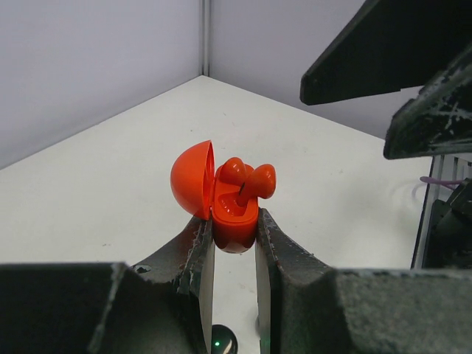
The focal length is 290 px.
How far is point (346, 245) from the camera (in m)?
0.475
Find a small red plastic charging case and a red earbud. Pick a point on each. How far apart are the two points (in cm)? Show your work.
Small red plastic charging case: pixel (200, 192), depth ≈ 11.6 cm
Red earbud: pixel (259, 184), depth ≈ 12.8 cm
Offset in the image plane ≈ 2.5 cm
Depth offset = 12.8 - 11.6 = 1.2 cm
Straight-line distance = √(offset in the image plane² + depth offset²) = √(2.5² + 1.2²) = 2.8 cm
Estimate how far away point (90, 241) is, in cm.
44.0
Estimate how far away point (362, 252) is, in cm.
46.7
